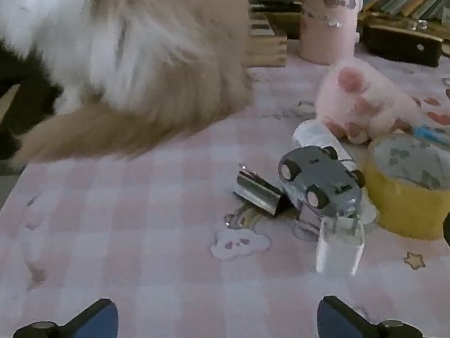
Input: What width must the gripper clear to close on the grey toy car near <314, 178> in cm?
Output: The span of the grey toy car near <314, 178> from edge to edge is 5.7 cm.
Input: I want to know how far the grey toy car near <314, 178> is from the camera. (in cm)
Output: The depth at the grey toy car near <314, 178> is 25.6 cm.
